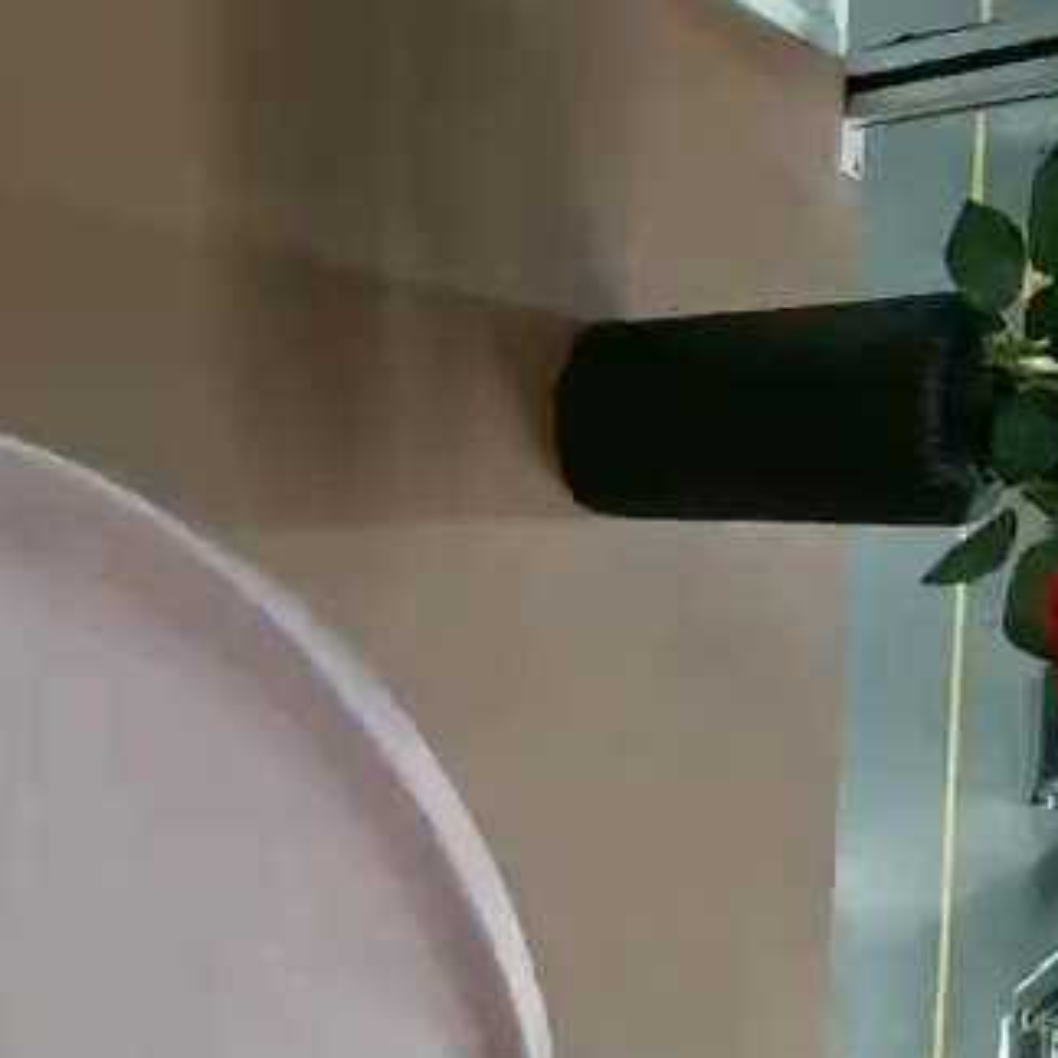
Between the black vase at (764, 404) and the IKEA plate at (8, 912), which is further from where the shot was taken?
The black vase

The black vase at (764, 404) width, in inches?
3.5 in

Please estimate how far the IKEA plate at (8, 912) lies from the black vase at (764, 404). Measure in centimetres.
41.0 cm

